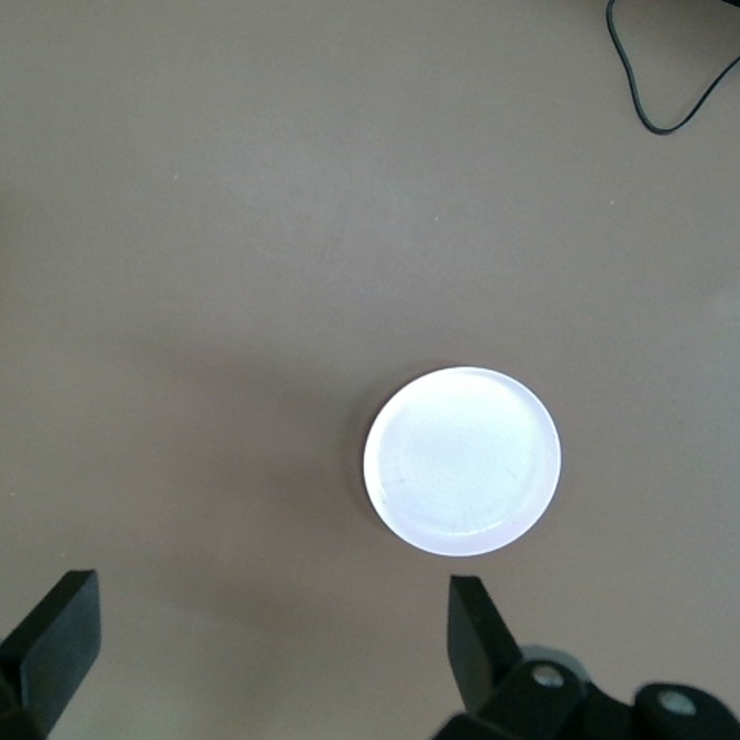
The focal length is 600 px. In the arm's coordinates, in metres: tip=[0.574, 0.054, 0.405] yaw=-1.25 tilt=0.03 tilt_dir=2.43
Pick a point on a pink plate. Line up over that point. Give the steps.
Pink plate: pixel (463, 460)
Where the gripper would land: (312, 379)
Error right in the image ~ 0.143 m
Error up in the image ~ -0.077 m
Image right, in the arm's axes = (cos(yaw), sin(yaw)) = (cos(-1.25), sin(-1.25)) = (0.315, -0.949)
Image up, in the arm's axes = (-sin(yaw), cos(yaw)) = (0.949, 0.315)
Move = error right * image right + error up * image up = 0.143 * (0.315, -0.949) + (-0.077) * (0.949, 0.315) = (-0.028, -0.160) m
Goal = tip + move = (0.574, 0.054) + (-0.028, -0.160) = (0.546, -0.106) m
Length of the move = sqrt((-0.028)**2 + (-0.160)**2) = 0.162 m
Already lined up (within 0.02 m)? 0.162 >= 0.02, so no
